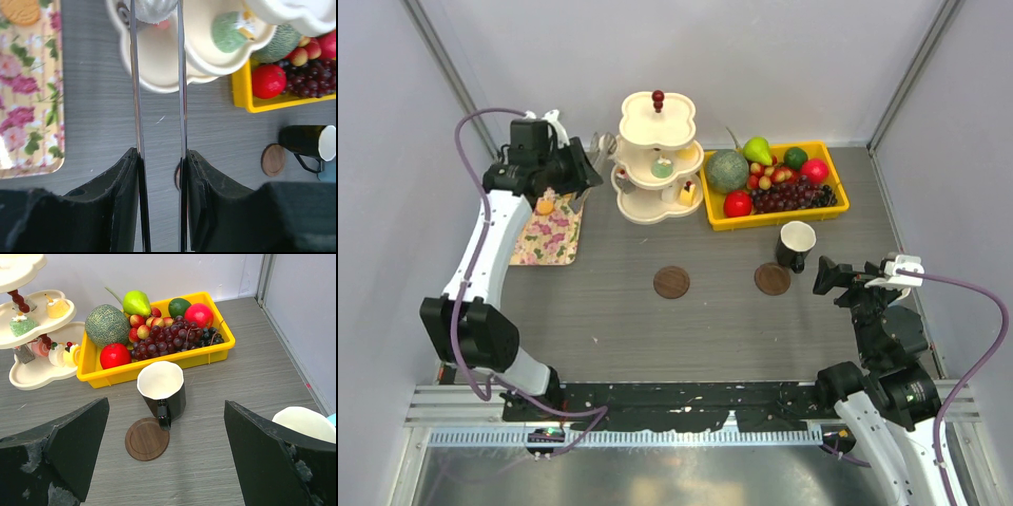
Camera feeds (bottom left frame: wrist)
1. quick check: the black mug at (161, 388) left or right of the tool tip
Left for the black mug at (161, 388).
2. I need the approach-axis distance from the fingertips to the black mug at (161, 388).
5.9 inches ahead.
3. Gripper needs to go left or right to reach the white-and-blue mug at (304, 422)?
Easy: right.
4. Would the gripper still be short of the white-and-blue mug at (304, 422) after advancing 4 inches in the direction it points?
nope
